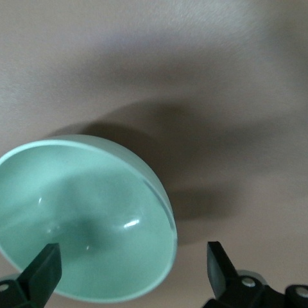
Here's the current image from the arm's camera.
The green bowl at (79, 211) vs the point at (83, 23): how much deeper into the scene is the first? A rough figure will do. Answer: 5 cm.
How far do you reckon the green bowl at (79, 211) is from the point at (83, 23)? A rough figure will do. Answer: 15 cm.
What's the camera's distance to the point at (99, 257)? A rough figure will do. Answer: 22 cm.
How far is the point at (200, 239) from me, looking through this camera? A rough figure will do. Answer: 23 cm.
